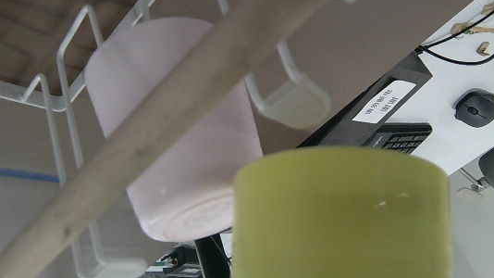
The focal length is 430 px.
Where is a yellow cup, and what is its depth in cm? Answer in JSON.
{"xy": [342, 252], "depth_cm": 11.0}
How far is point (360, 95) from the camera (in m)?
0.53
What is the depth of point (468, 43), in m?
0.64
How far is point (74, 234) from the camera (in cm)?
12.8
